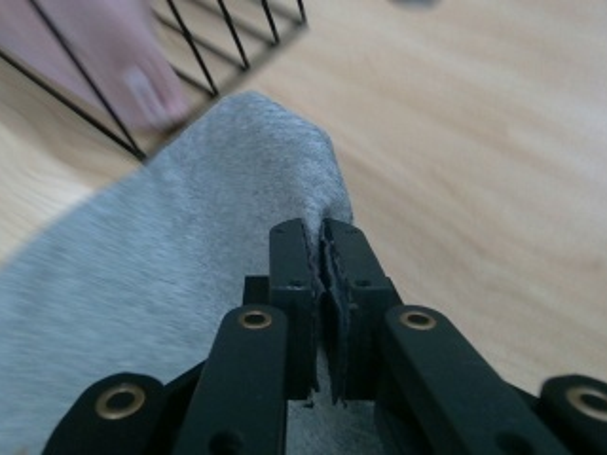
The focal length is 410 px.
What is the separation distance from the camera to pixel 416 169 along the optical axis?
24.3 cm

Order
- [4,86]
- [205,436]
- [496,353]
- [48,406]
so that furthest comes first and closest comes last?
[4,86], [496,353], [48,406], [205,436]

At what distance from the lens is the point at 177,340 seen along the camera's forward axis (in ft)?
0.61

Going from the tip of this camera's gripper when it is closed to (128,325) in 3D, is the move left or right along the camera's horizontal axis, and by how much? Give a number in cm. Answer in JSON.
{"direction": "left", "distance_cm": 8.4}

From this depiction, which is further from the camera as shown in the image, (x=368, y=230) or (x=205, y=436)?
(x=368, y=230)

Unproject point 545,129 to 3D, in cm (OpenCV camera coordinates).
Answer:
(14.9, -6.1, 26.4)

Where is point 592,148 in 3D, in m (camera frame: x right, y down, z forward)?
(0.175, -0.048, 0.259)

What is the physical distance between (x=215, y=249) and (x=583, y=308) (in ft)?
0.60

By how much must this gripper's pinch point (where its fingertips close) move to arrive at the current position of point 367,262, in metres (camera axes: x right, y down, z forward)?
(0.011, -0.001, -0.025)

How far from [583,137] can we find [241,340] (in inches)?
10.97

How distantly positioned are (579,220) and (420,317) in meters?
0.21

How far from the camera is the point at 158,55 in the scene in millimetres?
209

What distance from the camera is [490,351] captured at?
0.20 metres

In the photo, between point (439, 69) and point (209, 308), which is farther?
point (439, 69)

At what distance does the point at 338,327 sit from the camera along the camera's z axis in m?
0.08

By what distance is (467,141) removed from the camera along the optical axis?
25.6cm

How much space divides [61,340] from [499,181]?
246 millimetres

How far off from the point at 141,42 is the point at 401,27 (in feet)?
0.62

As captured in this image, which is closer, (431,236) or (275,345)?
(275,345)

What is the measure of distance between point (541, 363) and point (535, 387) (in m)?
0.01

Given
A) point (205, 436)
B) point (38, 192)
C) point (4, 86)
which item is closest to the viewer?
point (205, 436)

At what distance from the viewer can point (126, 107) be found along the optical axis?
21.8 centimetres

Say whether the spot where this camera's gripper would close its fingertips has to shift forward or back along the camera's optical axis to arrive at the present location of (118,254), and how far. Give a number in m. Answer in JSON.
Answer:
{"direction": "forward", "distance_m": 0.088}

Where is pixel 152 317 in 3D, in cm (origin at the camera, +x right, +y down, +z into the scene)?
(-7.1, 4.2, 18.9)

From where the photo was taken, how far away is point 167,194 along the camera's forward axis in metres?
0.21

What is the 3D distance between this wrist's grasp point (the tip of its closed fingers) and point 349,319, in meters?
0.04

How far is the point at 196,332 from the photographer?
0.613 feet
